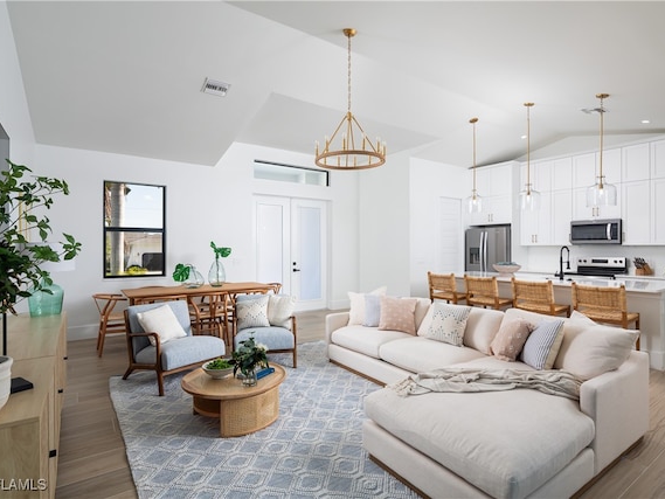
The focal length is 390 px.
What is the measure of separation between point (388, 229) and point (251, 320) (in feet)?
12.5

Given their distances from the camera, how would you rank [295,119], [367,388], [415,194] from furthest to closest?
[415,194] > [295,119] > [367,388]

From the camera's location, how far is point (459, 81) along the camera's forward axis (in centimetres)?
440

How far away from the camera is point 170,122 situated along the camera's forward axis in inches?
198

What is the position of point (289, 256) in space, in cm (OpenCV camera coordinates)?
(-84, 14, 757)

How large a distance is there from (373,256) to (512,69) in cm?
452

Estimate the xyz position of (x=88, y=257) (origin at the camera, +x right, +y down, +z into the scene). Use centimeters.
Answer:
(-343, 12, 554)

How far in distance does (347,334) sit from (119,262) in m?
3.73

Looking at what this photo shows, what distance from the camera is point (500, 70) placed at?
3967 mm

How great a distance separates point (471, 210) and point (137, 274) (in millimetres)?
4958

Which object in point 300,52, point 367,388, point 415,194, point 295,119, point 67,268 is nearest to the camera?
point 67,268

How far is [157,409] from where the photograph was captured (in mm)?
3230

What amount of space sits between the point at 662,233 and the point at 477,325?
164 inches

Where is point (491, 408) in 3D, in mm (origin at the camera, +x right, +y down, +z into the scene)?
(871, 871, 2112)

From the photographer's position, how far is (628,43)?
10.3 feet

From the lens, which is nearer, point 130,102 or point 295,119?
point 130,102

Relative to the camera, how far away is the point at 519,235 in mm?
7275

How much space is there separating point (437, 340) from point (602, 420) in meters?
1.59

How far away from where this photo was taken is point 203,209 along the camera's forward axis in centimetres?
643

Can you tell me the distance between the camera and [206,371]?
300 cm

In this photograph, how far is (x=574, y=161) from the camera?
21.4 ft

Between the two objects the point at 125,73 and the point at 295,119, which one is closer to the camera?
the point at 125,73
